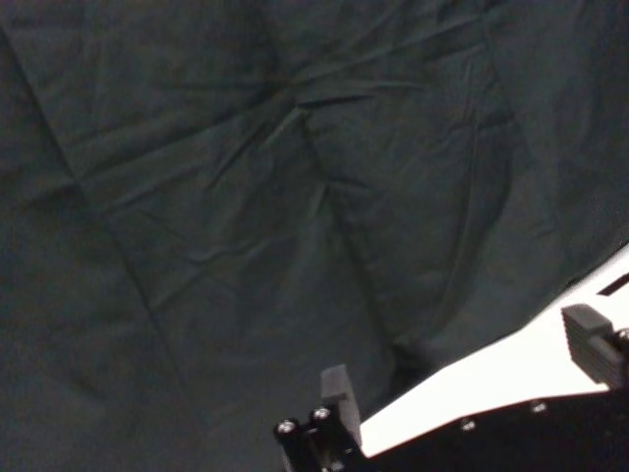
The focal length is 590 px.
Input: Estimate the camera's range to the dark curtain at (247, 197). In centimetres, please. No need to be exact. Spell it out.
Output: forty-two centimetres
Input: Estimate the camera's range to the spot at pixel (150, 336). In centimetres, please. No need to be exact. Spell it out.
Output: thirty-nine centimetres
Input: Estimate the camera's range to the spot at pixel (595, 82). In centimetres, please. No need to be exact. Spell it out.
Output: fifty-three centimetres
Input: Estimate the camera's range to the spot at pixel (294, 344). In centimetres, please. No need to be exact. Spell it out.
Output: forty-five centimetres
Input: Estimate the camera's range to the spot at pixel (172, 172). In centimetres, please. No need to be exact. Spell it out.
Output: thirty-nine centimetres
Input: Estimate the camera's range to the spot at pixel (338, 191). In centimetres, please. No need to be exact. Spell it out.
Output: forty-seven centimetres
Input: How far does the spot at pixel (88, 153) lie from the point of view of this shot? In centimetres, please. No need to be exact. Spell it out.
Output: thirty-six centimetres
